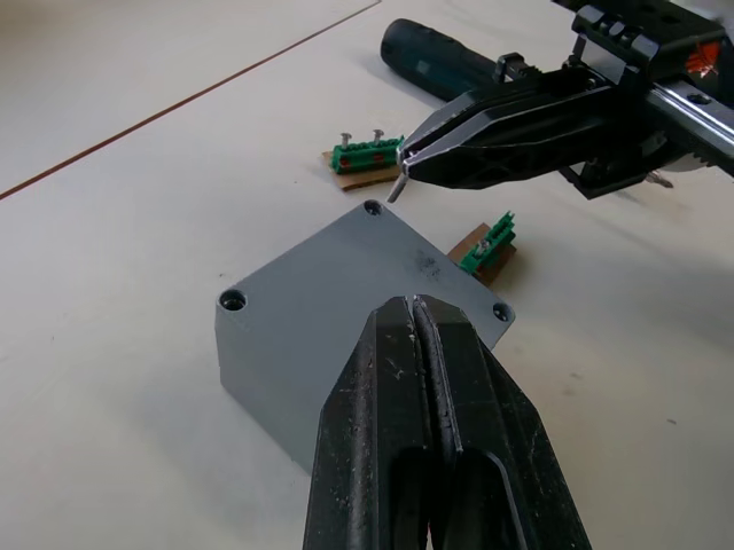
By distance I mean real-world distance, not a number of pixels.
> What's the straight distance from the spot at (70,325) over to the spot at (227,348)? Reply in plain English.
The distance is about 7.5cm.
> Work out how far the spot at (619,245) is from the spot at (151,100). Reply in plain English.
I get 30.3cm.
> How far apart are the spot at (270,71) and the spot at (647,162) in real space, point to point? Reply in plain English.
The distance is about 24.6cm.
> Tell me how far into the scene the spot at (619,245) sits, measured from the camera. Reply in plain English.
It's roughly 28.7cm from the lens.
